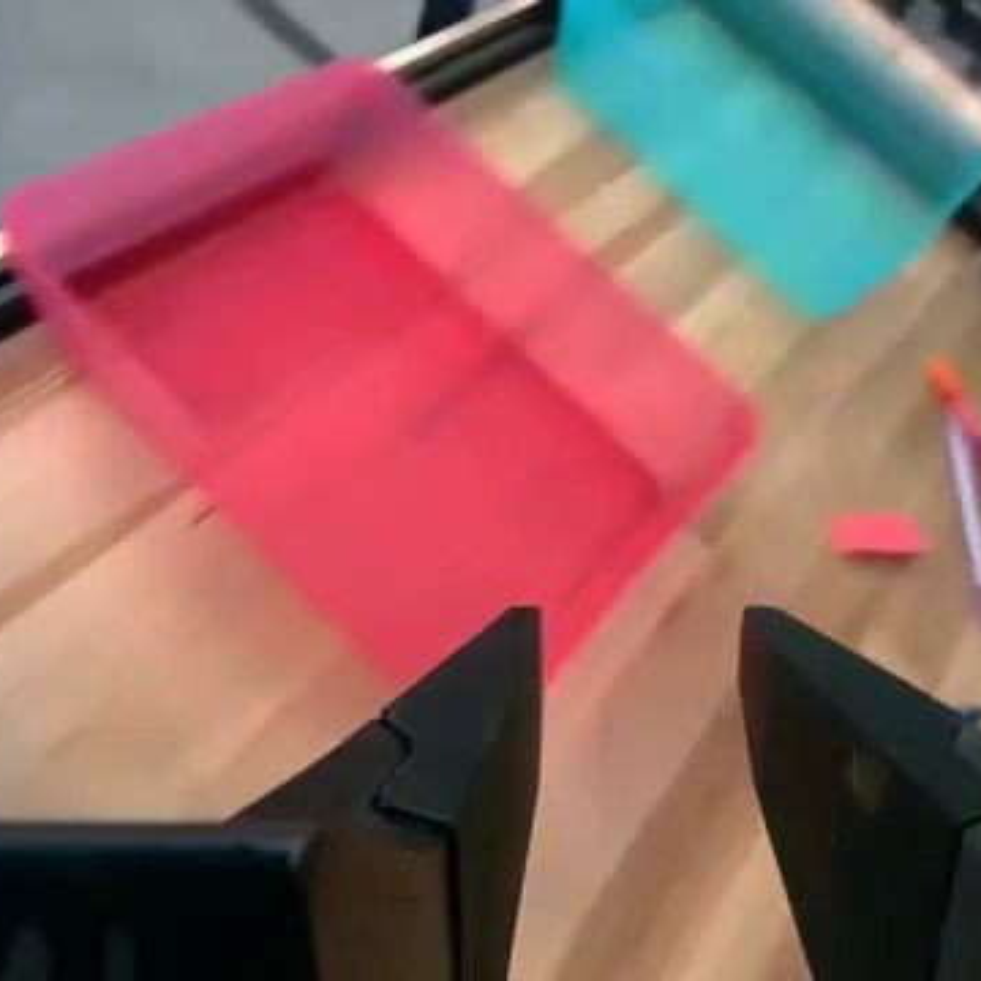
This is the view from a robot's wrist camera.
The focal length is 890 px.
- To reach the pink eraser from the image centre, should the gripper move towards or away from the image's right edge?
- Towards.
- If a hook dragged the pink eraser horizontally until it reached the nearer side edge of the picture, would it move right or left?
- Right.
